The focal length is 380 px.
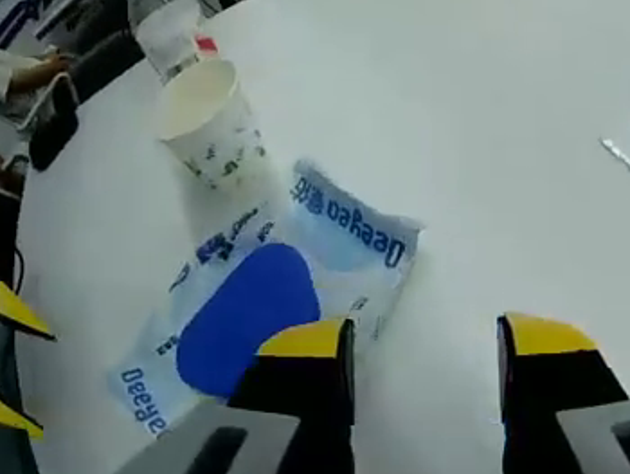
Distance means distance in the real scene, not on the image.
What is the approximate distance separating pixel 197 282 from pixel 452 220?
0.559ft

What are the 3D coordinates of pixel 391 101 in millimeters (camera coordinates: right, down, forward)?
(57, -104, 277)

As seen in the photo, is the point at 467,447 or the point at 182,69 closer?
the point at 467,447

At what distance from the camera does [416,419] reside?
0.175 metres

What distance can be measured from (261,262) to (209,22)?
0.398 meters

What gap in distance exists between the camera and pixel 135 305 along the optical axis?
0.881ft

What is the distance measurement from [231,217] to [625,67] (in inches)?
13.51

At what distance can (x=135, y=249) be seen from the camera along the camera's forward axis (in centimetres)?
29.5

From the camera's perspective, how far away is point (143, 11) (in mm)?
222

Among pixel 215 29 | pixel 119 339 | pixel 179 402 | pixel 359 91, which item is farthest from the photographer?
pixel 215 29

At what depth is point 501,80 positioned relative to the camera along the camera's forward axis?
0.824 ft

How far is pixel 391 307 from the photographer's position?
0.661 feet

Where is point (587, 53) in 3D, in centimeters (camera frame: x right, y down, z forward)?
(22.8, -15.3, 23.4)

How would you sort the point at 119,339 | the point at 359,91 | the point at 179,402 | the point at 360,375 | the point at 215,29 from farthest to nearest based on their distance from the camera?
the point at 215,29 > the point at 359,91 > the point at 119,339 > the point at 179,402 > the point at 360,375

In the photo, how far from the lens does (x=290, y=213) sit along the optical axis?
0.806ft

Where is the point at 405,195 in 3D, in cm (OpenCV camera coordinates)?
(5.7, -2.6, 23.5)

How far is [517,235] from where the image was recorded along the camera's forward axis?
19.7 centimetres

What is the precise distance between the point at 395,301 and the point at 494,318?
2.12 inches

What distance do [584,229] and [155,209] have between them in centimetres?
31.8

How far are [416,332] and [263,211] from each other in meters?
0.126

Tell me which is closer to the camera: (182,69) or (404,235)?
(404,235)

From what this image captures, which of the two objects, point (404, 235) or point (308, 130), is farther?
point (308, 130)

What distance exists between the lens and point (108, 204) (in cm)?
33.7
